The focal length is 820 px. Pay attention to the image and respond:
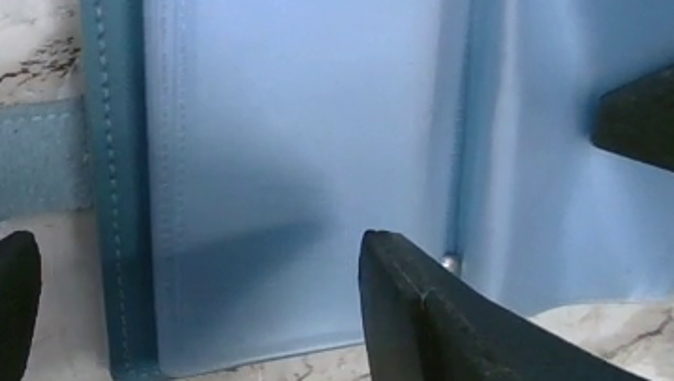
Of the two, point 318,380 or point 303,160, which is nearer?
point 303,160

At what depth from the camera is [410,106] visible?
0.545 ft

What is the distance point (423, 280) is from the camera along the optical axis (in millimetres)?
119

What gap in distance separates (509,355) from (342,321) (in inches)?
3.50

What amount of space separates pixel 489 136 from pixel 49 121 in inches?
3.57

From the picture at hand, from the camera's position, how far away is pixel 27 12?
0.458 ft

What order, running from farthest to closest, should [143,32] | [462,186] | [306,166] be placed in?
[462,186]
[306,166]
[143,32]

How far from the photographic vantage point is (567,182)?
0.615 ft

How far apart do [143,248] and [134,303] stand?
1.2cm

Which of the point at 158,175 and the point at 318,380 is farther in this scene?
the point at 318,380

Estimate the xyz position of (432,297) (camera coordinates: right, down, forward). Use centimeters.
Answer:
(1.2, 1.4, 11.1)

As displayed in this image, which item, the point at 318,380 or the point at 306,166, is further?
the point at 318,380

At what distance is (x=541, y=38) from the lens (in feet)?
0.56

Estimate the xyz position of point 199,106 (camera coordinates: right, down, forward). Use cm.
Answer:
(-2.5, -1.6, 14.7)

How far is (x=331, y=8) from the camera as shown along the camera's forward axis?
151 millimetres

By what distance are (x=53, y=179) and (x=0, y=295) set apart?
3.7cm

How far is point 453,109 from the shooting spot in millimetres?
173

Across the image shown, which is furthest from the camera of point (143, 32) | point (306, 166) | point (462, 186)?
point (462, 186)

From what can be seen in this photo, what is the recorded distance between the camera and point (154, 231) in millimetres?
154

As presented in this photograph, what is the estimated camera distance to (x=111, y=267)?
157mm

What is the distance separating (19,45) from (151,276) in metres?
0.05

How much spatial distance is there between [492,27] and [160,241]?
3.13 inches

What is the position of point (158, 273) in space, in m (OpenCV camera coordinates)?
(-0.035, 0.016, 0.158)
